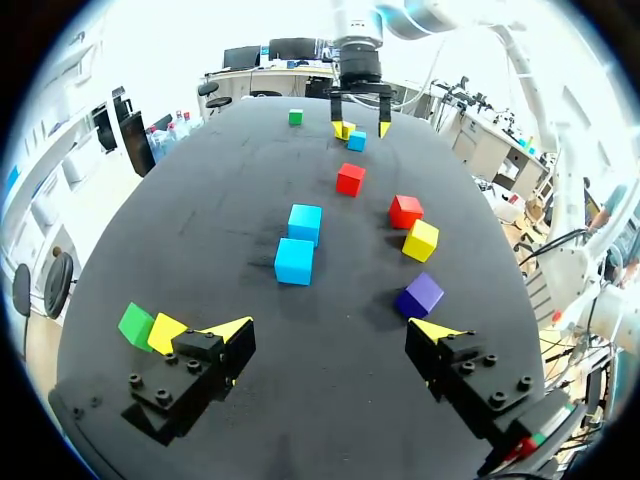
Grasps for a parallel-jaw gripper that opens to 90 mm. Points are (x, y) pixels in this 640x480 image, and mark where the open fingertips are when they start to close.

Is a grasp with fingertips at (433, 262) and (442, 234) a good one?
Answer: No

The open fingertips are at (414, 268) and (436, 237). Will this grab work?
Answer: Yes

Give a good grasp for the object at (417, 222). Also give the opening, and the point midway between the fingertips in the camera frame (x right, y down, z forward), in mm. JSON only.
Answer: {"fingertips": [[396, 235], [436, 255]], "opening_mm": 53, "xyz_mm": [101, 1, 229]}

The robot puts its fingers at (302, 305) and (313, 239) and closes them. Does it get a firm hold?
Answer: No

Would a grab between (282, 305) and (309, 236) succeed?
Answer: No

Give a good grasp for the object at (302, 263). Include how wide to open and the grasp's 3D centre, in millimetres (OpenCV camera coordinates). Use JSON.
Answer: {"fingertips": [[267, 265], [323, 270]], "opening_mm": 53, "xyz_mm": [-32, 22, 194]}

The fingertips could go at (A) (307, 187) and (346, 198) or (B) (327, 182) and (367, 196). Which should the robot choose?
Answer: B

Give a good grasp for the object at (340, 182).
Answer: [[331, 178], [367, 190]]

